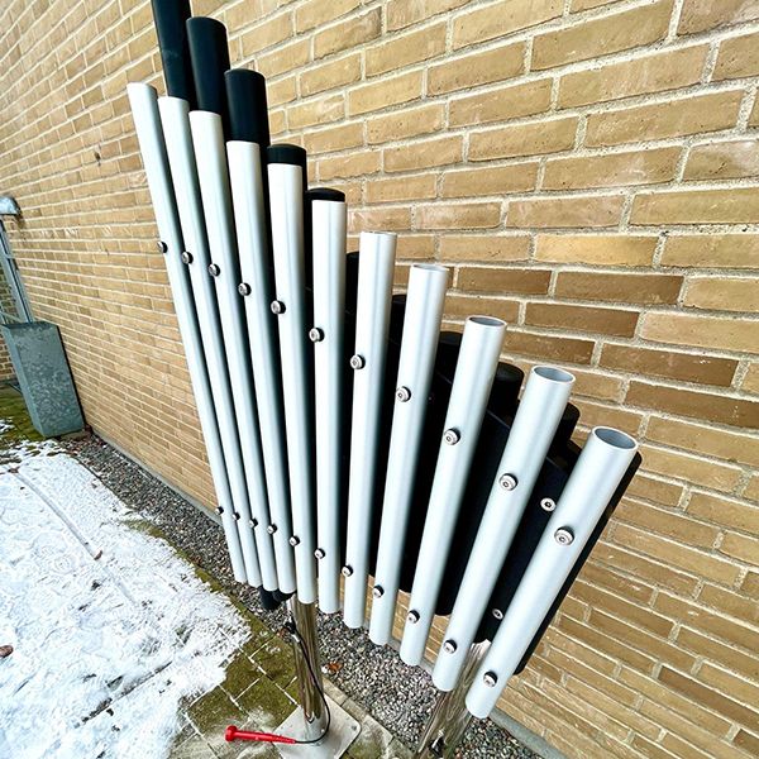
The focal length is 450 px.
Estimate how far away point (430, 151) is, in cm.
96.7
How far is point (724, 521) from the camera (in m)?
0.852
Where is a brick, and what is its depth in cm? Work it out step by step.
Position in the image: (664, 119)
Opposite edges: (586, 132), (739, 106)
Size in the image = √((739 − 586)² + (132 − 106)²) = 155 px
Real size ≈ 25.1 cm
Depth = focal length × real size / size in the image = 450 × 25.1 / 155 = 72.9 cm
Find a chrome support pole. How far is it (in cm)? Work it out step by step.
Position in the image: (306, 672)
Opposite edges: (295, 596), (315, 738)
Size in the image = √((315 − 295)² + (738 − 596)²) = 143 px
Real size ≈ 36.3 cm
Depth = focal length × real size / size in the image = 450 × 36.3 / 143 = 114.2 cm
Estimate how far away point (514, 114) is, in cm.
85.1
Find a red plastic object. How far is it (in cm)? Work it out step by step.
Position in the image: (256, 736)
Opposite edges: (224, 733), (296, 740)
Size in the image = √((296 − 224)² + (740 − 733)²) = 72 px
Real size ≈ 20.2 cm
Depth = focal length × real size / size in the image = 450 × 20.2 / 72 = 126.2 cm
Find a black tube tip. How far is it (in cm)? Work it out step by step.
Position in the image: (247, 106)
Opposite edges: (239, 68), (254, 142)
Size in the image = √((254 − 239)² + (142 − 68)²) = 76 px
Real size ≈ 10.1 cm
Depth = focal length × real size / size in the image = 450 × 10.1 / 76 = 59.8 cm
